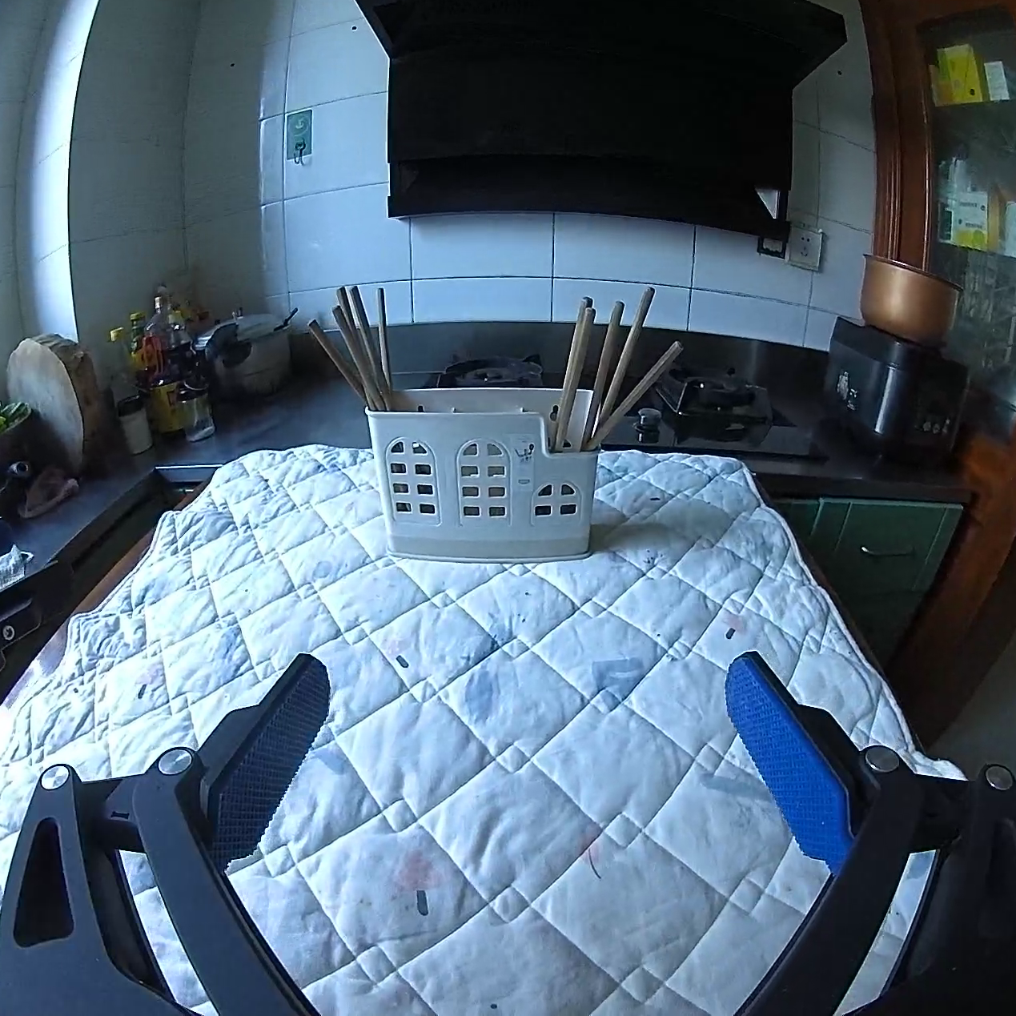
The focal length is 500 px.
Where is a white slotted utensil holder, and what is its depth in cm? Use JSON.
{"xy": [469, 475], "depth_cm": 40.7}
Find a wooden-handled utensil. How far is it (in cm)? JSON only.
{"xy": [607, 424], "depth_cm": 38.1}
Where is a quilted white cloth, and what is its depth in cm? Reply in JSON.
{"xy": [527, 811], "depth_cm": 24.3}
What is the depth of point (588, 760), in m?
0.273
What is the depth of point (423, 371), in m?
1.121
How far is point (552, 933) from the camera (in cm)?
17.9
